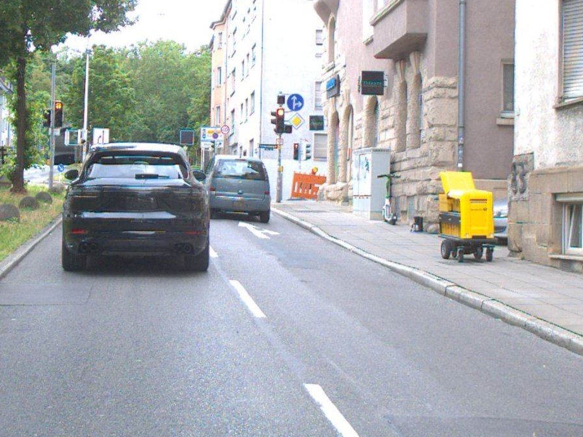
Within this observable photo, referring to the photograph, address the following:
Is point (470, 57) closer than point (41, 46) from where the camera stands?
Yes

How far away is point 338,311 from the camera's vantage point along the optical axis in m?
11.2

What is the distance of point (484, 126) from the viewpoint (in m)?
24.1

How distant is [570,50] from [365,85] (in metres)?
11.9

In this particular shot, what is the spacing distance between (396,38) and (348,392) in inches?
769

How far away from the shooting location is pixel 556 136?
17231 mm

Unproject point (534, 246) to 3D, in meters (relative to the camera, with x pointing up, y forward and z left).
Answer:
(-0.43, 17.98, -4.01)

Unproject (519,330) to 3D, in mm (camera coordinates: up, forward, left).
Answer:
(-1105, 11254, -2348)

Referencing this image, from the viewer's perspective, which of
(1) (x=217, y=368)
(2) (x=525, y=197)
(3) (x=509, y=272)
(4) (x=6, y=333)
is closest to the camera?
(1) (x=217, y=368)

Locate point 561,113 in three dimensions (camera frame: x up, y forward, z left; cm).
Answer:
(161, 1712, -428)

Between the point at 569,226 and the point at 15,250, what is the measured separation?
28.5 ft

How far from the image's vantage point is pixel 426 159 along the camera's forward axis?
24659 mm

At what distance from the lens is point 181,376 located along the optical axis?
7.33 m

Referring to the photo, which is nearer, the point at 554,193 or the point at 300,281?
the point at 300,281

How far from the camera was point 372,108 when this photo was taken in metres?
31.3

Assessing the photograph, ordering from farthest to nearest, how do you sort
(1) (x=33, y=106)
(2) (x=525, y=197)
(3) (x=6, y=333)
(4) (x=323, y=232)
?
(1) (x=33, y=106) > (4) (x=323, y=232) > (2) (x=525, y=197) > (3) (x=6, y=333)

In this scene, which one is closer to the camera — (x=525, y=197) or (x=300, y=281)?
(x=300, y=281)

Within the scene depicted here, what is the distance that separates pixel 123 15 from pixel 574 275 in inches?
654

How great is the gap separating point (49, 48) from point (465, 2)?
1072 centimetres

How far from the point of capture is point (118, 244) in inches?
509

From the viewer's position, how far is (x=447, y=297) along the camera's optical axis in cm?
1374

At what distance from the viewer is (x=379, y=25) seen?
27459 millimetres

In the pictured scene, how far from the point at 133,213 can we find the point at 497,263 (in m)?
6.80
